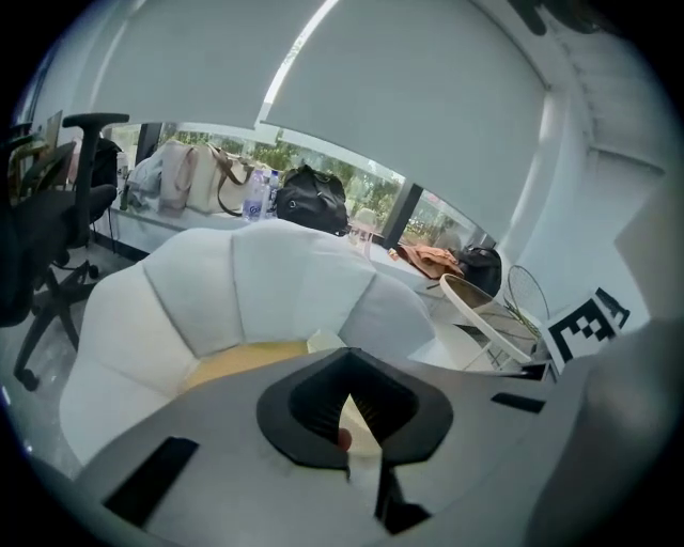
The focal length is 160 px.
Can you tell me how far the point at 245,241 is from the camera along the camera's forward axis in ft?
1.388

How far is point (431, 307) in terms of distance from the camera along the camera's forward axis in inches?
35.50

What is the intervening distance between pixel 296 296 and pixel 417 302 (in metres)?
0.358

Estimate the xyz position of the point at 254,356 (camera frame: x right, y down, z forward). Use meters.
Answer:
(-0.215, 0.200, 0.334)

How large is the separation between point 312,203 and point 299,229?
0.668 feet

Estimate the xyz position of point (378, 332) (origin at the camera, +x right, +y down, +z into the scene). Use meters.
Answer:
(0.095, 0.162, 0.419)

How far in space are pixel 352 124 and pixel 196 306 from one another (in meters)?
0.863

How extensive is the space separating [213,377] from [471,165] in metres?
1.388

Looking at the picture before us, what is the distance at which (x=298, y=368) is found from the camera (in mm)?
77

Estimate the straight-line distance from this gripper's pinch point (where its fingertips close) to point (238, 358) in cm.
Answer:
35.3

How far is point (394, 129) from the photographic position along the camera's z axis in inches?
22.79

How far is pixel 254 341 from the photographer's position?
0.374 metres

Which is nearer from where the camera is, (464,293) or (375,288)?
(375,288)

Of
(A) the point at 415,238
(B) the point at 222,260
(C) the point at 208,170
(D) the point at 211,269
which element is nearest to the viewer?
(D) the point at 211,269

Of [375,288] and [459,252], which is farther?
[459,252]

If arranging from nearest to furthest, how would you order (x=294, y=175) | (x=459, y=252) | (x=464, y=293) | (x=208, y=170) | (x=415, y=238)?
(x=208, y=170) < (x=294, y=175) < (x=464, y=293) < (x=459, y=252) < (x=415, y=238)

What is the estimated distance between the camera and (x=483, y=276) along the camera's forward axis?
0.840m

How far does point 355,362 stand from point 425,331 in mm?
415

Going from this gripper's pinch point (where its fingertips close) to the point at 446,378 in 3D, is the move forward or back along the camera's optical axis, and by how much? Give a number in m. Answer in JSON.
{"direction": "back", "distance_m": 0.046}

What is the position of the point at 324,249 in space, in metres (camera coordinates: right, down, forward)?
(-0.063, -0.078, 0.507)

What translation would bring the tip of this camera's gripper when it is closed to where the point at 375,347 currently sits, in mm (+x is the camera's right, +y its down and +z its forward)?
(76, 146, 294)

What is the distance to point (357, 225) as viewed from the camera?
25.87 inches

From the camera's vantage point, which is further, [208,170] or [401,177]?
[401,177]

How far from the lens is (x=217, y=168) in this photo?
44.9 cm

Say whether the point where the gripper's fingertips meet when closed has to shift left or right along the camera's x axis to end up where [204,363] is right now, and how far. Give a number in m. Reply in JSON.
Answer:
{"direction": "left", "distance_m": 0.313}

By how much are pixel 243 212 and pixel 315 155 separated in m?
0.644

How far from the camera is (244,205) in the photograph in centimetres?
51.9
